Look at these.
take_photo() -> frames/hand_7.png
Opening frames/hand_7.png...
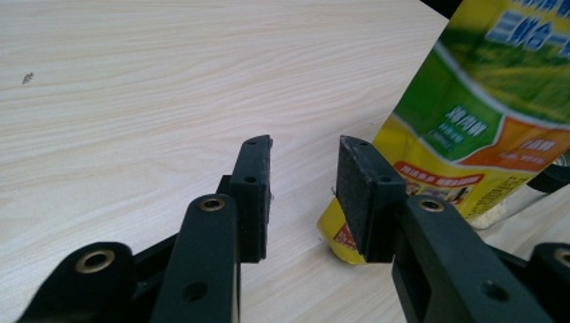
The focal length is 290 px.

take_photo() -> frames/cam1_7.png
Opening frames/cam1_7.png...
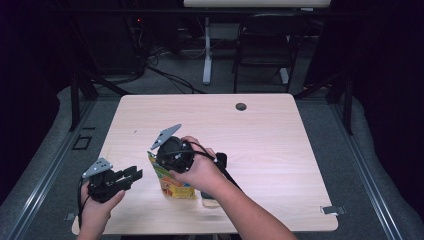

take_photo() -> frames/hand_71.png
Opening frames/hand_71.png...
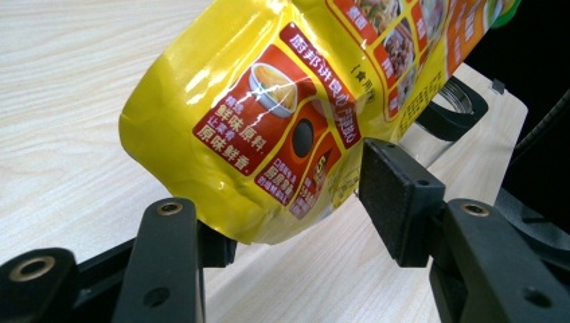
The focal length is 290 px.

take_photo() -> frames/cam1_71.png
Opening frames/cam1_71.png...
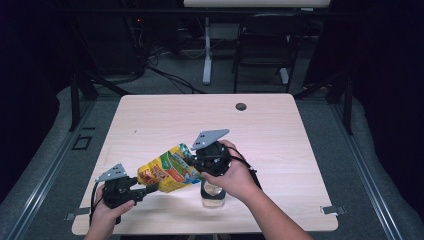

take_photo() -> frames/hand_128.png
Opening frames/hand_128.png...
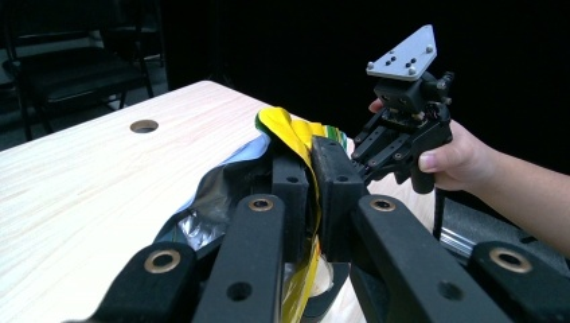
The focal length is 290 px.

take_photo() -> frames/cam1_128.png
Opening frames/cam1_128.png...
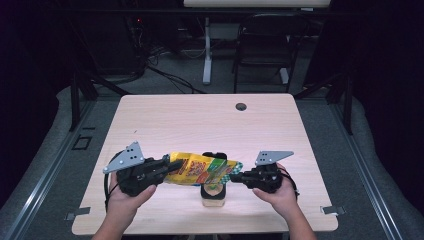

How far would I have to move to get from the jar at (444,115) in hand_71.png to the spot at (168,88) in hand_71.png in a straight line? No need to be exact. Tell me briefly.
My estimate is 18 cm.
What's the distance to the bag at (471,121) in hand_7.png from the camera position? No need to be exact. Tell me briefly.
13 cm from the camera.
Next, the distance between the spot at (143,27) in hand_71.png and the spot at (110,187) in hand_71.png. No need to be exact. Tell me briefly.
I get 19 cm.
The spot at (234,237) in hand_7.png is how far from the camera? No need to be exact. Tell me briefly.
Its depth is about 6 cm.
